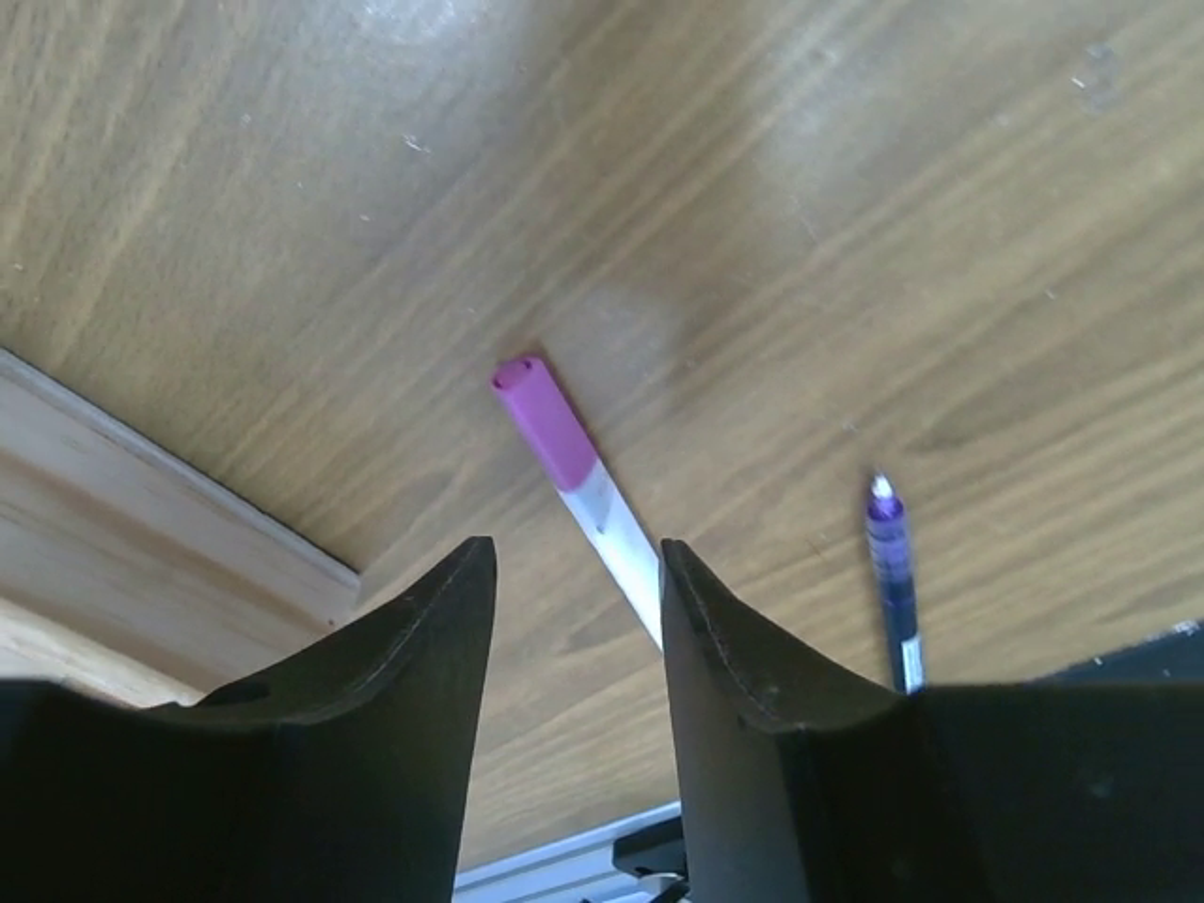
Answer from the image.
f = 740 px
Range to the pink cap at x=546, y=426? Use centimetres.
I'd estimate 15.8 centimetres.
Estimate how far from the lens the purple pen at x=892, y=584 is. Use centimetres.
18.8 centimetres or so.
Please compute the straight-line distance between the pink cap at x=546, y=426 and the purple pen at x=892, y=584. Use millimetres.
It comes to 99 millimetres.
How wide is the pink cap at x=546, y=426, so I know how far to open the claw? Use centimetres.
Probably around 1.2 centimetres.
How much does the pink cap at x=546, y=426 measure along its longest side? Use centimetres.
About 3.2 centimetres, I think.
